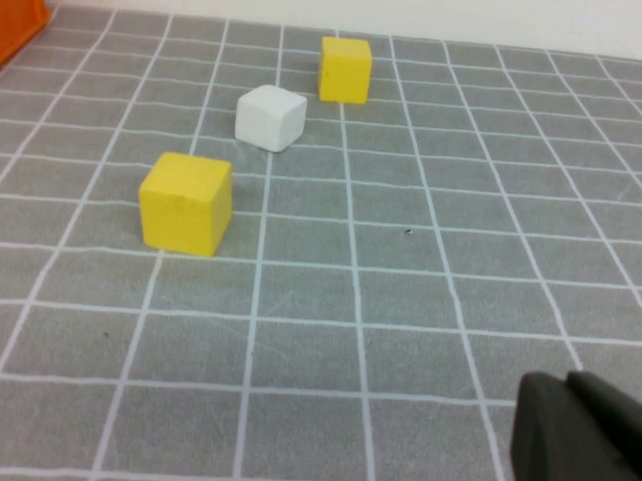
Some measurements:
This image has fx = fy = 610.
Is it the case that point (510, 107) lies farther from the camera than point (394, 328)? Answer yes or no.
yes
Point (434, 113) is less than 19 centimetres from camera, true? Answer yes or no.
no
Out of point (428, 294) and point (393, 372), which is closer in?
point (393, 372)
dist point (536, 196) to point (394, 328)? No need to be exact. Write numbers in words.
sixteen centimetres
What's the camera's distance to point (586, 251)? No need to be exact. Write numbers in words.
thirty-four centimetres
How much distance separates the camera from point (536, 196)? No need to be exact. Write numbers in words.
thirty-eight centimetres
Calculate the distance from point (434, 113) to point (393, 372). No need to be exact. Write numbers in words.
twenty-five centimetres
